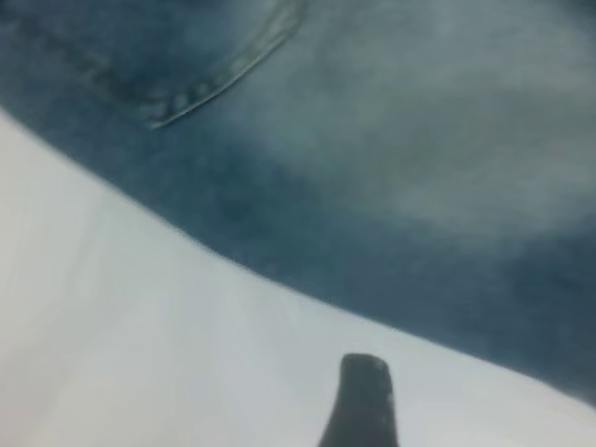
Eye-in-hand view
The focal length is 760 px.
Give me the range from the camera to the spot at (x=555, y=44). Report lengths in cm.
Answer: 27.9 centimetres
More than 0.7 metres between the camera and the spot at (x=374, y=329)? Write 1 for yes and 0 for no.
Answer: 0
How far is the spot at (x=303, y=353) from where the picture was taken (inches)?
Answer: 13.1 inches
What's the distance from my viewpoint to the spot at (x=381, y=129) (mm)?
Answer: 306 millimetres
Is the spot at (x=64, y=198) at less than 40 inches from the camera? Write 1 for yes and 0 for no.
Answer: 1
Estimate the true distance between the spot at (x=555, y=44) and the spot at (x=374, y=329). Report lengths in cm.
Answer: 13.1 centimetres
